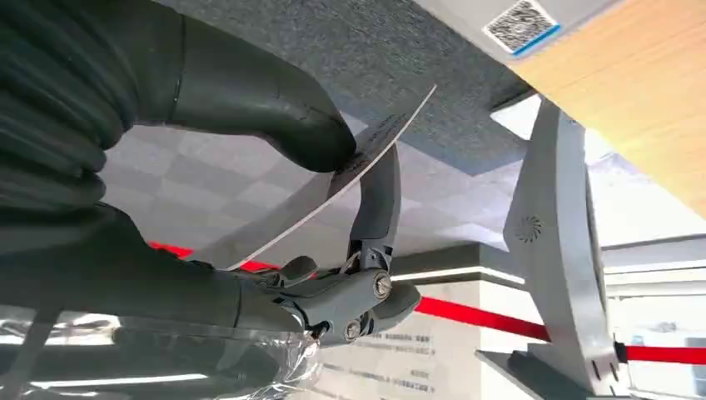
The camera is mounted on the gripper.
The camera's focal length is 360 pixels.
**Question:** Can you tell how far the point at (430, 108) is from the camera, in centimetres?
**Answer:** The camera is 151.8 centimetres from the point at (430, 108).

